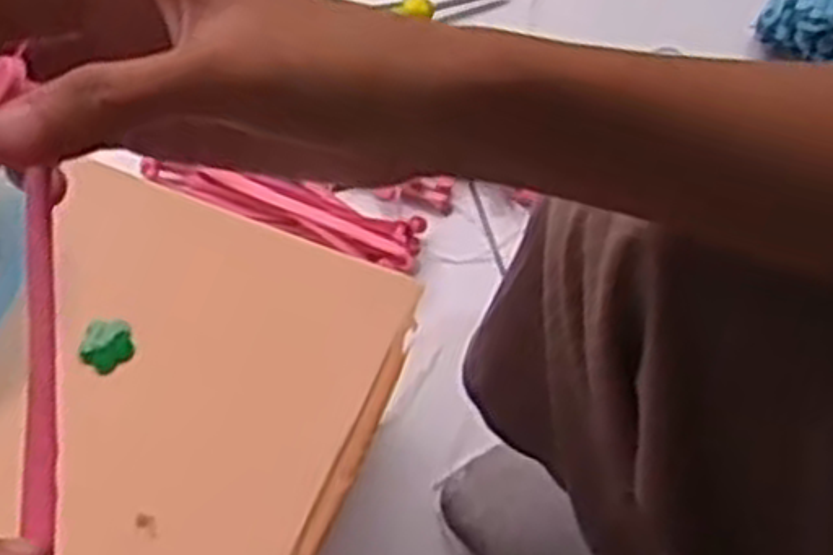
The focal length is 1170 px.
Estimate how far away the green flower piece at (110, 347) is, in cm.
51.9
